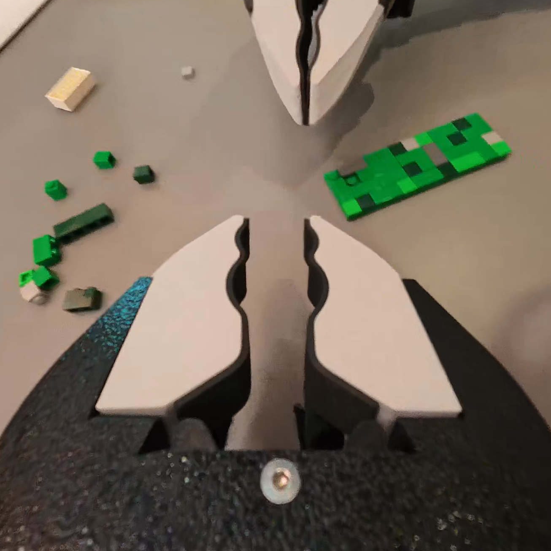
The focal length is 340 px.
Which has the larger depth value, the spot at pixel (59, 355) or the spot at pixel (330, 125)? The spot at pixel (330, 125)
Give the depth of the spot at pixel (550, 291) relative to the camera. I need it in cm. 15.7 cm
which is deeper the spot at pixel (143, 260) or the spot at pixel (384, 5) The spot at pixel (143, 260)
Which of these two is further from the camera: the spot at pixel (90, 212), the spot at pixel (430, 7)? The spot at pixel (430, 7)
